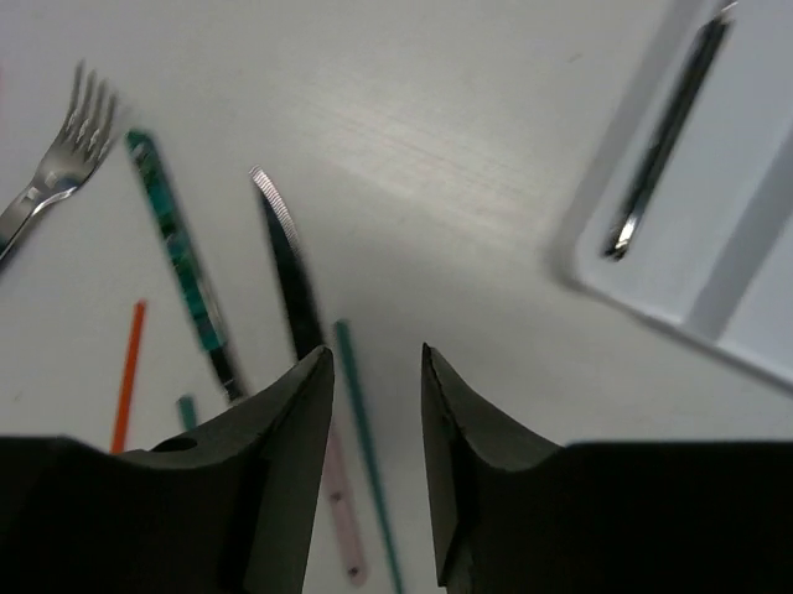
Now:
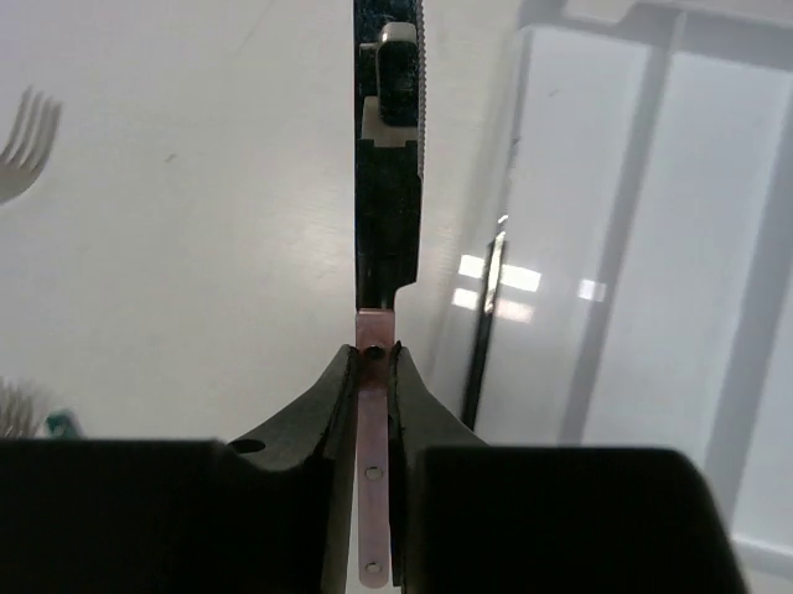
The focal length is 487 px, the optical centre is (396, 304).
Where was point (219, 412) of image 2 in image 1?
[339, 154]
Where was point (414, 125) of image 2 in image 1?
moved
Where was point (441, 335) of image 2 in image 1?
[617, 115]
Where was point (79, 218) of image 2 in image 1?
out of view
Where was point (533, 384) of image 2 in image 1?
[703, 192]
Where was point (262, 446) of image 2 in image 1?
on the gripper
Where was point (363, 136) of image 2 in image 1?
moved
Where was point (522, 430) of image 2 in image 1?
[676, 240]
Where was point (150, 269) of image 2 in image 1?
out of view
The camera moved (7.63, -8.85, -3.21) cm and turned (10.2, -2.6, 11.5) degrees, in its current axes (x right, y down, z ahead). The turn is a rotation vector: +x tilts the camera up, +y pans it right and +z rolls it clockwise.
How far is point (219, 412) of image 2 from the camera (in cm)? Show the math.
Match in image 1: (339, 154)
Lens distortion: small
Without the rotation = (339, 154) rotated by (-10.2, 2.6, -11.5) degrees = (344, 256)
Disparity in y = 256 - 412 = -156 px
Pixels from centre = 256 - 304 = -48 px
Depth = (focal length * move down - pixels from centre * move ahead) / disparity = (487 * (-8.85) - (-48) * (-3.21)) / (-156) = (-4309.95 - 154.08) / (-156) = -4464.03 / (-156) = 28.6 cm
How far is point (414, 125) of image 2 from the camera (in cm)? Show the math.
Match in image 1: it moved, so can't triangulate
Depth by eye ~ 11.9 cm
